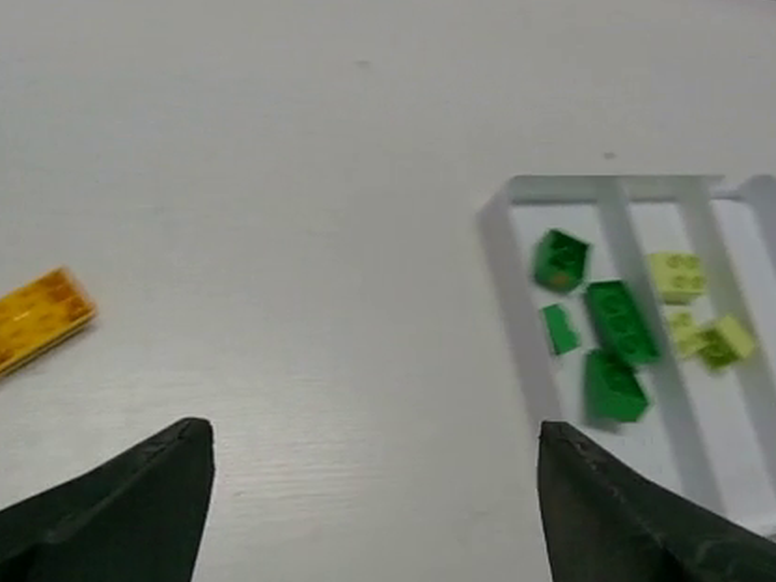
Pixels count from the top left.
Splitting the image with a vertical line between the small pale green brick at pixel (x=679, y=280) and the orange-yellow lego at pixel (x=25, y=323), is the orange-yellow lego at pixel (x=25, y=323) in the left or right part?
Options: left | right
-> left
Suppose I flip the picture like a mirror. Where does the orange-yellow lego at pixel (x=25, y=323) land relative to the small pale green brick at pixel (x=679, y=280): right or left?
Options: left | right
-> right
